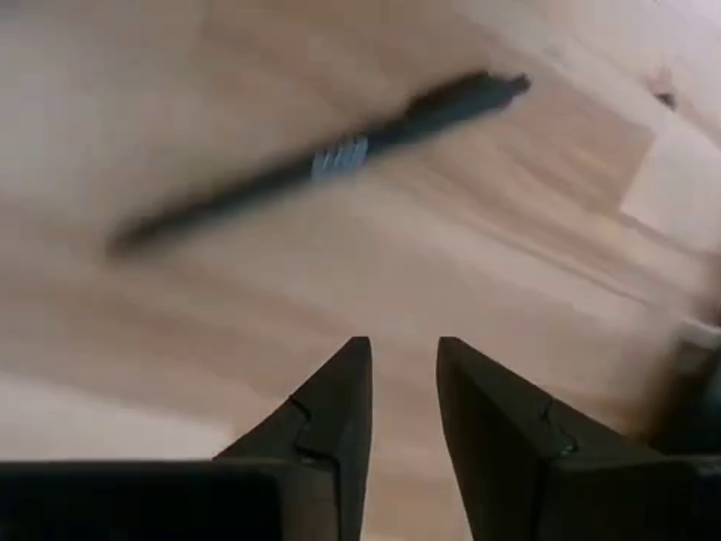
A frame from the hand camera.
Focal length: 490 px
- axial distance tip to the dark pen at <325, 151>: 67 mm
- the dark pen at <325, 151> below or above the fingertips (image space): above
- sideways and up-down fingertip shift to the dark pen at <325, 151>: left by 24 mm, up by 37 mm
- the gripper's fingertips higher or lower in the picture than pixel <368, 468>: higher
